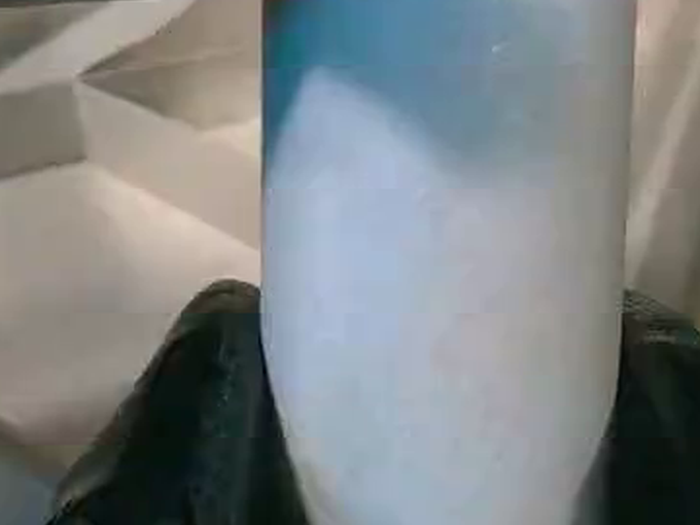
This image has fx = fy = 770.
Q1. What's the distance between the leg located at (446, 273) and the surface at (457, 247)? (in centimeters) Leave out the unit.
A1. 0.3

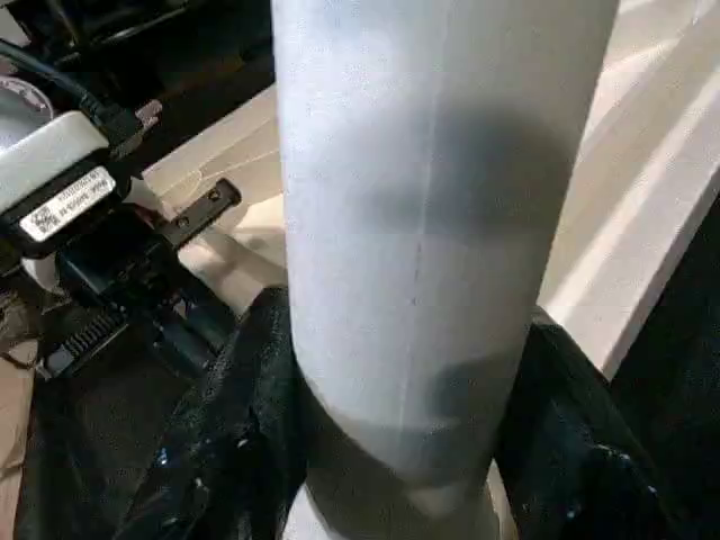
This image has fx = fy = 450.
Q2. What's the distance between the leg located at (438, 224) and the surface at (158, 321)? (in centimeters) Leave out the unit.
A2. 22.0

